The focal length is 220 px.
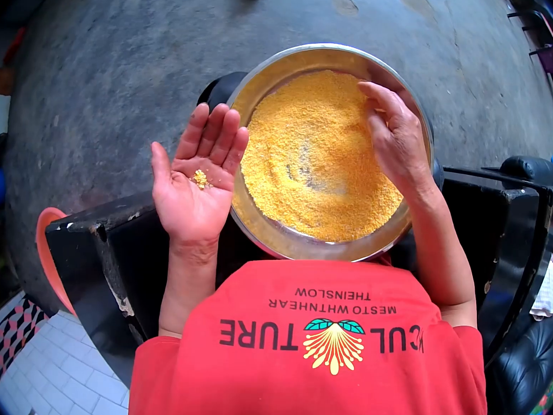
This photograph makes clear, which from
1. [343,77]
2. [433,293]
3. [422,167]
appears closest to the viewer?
[422,167]

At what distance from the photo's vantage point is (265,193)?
0.957 feet

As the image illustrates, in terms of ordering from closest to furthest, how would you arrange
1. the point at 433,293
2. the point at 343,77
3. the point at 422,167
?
the point at 422,167
the point at 433,293
the point at 343,77

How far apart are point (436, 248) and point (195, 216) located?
26.9cm

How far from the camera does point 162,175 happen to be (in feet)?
0.63

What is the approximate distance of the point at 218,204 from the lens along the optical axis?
22.1 cm

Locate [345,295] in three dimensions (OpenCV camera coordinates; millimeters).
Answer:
(67, 86, 194)

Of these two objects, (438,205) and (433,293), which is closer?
(438,205)

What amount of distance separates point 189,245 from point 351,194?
222 millimetres

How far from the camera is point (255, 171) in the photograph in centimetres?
28.4

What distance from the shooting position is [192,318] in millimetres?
193

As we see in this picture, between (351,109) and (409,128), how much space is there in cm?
10.9

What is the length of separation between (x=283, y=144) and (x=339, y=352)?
9.67 inches

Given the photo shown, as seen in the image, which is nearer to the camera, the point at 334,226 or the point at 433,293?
the point at 433,293

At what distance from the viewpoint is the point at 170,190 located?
0.639 feet

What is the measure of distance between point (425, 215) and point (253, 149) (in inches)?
8.65

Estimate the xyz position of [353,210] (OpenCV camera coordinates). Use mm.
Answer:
(110, 4, 301)

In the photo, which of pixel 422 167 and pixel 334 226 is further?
pixel 334 226

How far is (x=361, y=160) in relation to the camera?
0.900ft

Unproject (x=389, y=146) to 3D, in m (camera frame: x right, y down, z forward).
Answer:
(0.108, -0.059, 0.186)

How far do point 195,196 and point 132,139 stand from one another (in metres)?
0.73

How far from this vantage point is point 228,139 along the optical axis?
0.662ft

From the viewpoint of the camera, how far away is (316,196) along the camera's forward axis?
0.30m
